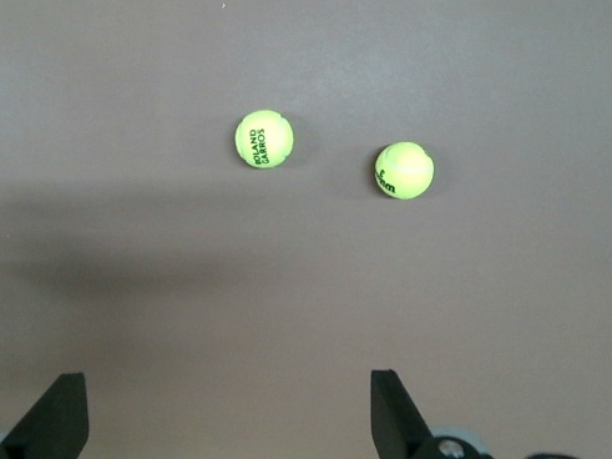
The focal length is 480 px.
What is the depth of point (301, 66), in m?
0.59
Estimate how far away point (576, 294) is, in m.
0.63
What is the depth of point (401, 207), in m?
0.62
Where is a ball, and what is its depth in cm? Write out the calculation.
Location: (266, 139)
Edges: (234, 139), (293, 139)
Size in pixels = 293 - 234 = 59 px
Actual size ≈ 6.8 cm
Distance = focal length × actual size / size in pixels = 480 × 6.8 / 59 = 55.3 cm
